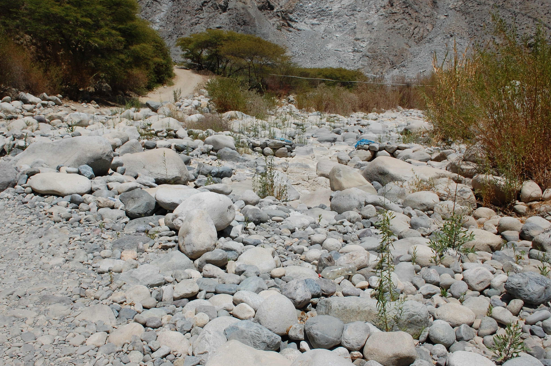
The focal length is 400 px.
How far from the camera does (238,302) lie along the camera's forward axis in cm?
237

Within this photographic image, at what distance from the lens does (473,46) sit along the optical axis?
8184 mm

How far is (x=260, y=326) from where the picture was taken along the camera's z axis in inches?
82.4

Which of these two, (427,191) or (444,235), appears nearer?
(444,235)

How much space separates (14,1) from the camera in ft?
34.0

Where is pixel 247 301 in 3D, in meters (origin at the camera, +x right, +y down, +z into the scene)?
(-0.16, 0.69, 2.34)

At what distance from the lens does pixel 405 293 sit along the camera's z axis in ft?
8.18

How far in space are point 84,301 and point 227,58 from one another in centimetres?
2160

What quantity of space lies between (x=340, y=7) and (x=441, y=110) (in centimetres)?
3083

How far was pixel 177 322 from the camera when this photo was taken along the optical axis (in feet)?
7.20

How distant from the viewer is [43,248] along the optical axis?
289 cm

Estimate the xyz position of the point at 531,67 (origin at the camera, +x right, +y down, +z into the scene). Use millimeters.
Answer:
(2507, -1140, 4079)

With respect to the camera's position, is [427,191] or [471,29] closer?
[427,191]

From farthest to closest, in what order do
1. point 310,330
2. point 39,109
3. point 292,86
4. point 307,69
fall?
point 307,69 > point 292,86 > point 39,109 > point 310,330

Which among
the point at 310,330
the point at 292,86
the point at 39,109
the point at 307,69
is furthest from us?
the point at 307,69

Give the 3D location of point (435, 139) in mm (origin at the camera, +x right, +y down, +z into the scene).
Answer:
(2733, -750, 7037)

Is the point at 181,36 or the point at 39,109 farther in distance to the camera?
the point at 181,36

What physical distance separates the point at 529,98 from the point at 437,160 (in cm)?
196

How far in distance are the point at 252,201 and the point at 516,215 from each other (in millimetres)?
2402

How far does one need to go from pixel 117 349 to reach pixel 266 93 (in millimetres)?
13214

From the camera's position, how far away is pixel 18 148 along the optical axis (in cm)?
500

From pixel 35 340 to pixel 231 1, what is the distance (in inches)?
1350

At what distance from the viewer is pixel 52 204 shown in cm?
356
